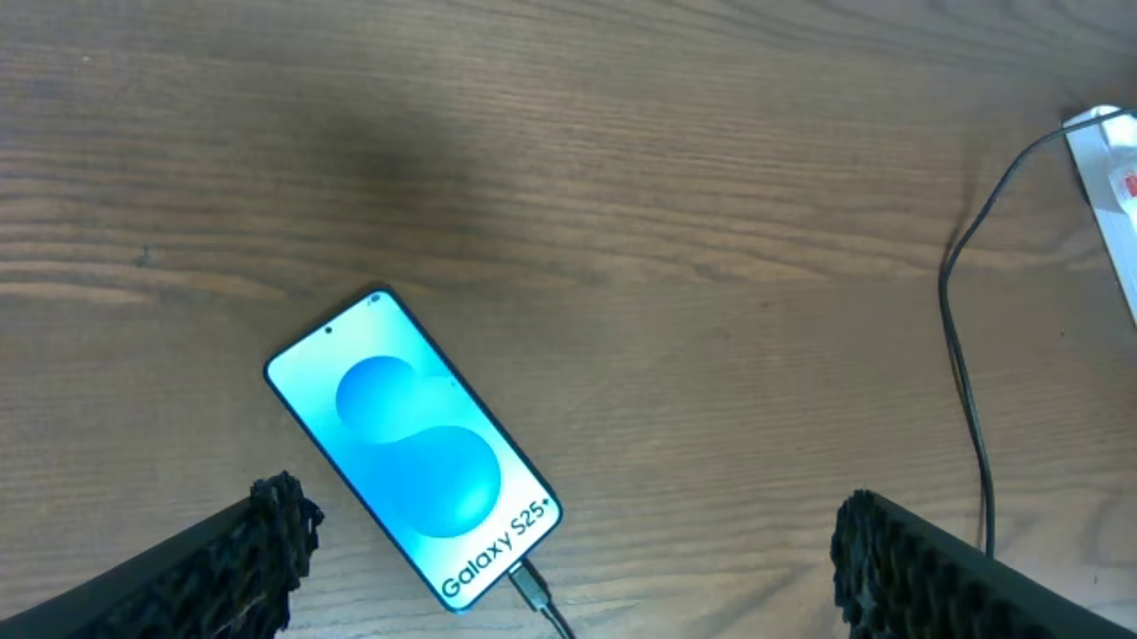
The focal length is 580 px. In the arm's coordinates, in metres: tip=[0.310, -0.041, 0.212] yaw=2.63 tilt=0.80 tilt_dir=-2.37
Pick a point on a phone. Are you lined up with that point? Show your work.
Phone: pixel (448, 485)
Where the gripper would land if it went straight down: (450, 506)
Error right in the image ≈ -0.001 m
Error up in the image ≈ 0.011 m
Image right, in the arm's axes = (cos(yaw), sin(yaw)) = (cos(2.63), sin(2.63)) = (-0.872, 0.490)
Image up, in the arm's axes = (-sin(yaw), cos(yaw)) = (-0.490, -0.872)
Move = error right × image right + error up × image up = -0.001 × (-0.872, 0.490) + 0.011 × (-0.490, -0.872) = (-0.005, -0.010) m
Goal = tip + move = (0.310, -0.041) + (-0.005, -0.010) = (0.305, -0.051) m
Distance to move = √((-0.005)² + (-0.010)²) = 0.011 m
Lined up (within 0.02 m)? 0.011 < 0.02, so yes
